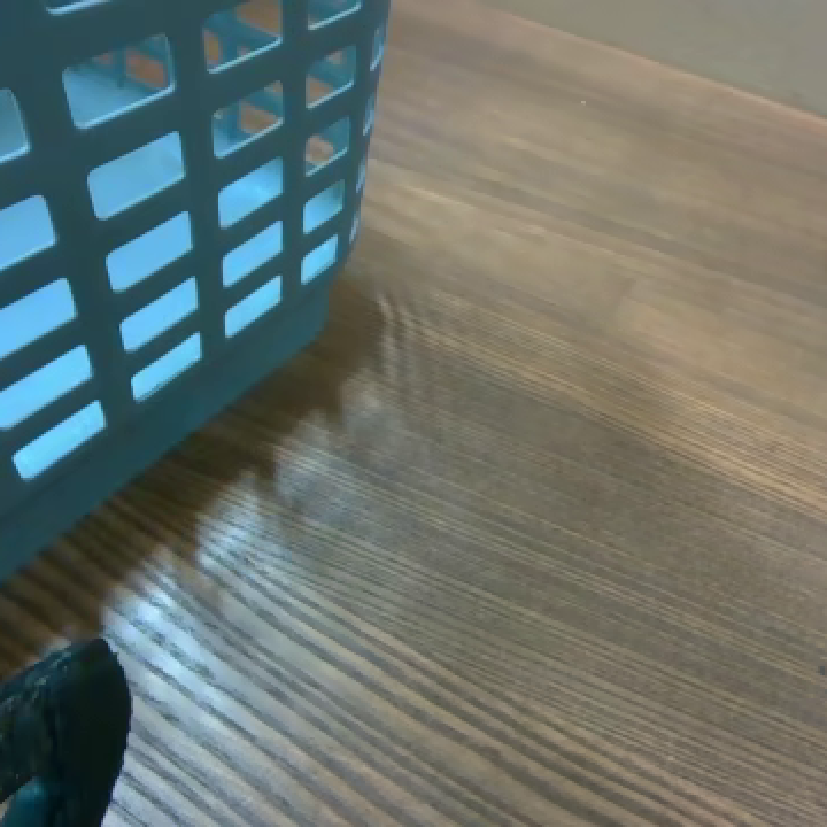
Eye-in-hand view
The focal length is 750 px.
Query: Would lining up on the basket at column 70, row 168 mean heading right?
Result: Nope.
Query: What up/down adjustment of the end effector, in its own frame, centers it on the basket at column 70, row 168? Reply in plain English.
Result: Approximately 2.0 inches up.
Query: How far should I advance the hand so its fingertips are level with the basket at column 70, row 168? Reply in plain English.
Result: About 3.5 inches.
